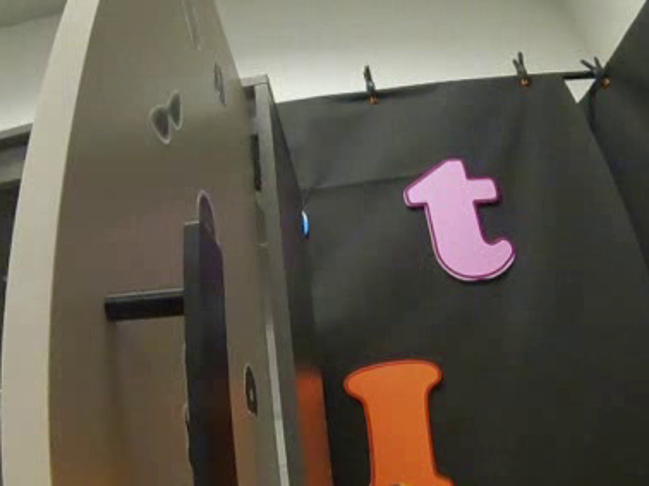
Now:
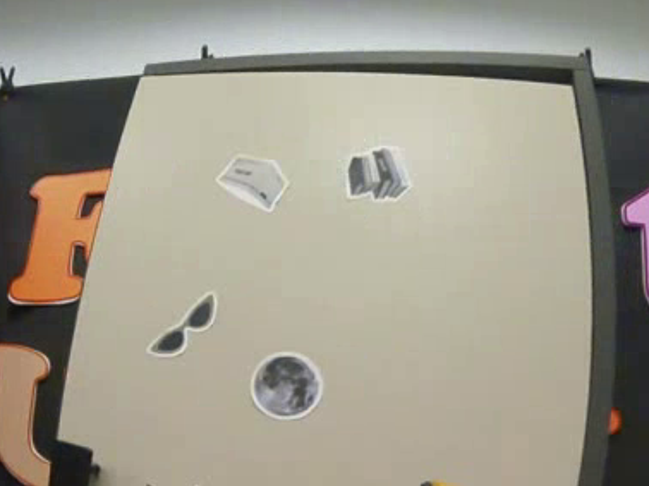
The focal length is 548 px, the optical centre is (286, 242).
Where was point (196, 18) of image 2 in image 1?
hidden
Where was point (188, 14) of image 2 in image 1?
hidden
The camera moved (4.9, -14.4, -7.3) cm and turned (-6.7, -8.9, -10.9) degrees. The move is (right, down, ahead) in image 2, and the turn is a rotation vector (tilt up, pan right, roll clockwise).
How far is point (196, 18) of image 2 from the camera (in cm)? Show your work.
In image 1: hidden, so can't triangulate
Depth by eye ≈ 203.4 cm
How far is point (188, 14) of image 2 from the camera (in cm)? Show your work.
In image 1: hidden, so can't triangulate
Depth by eye ≈ 204.4 cm
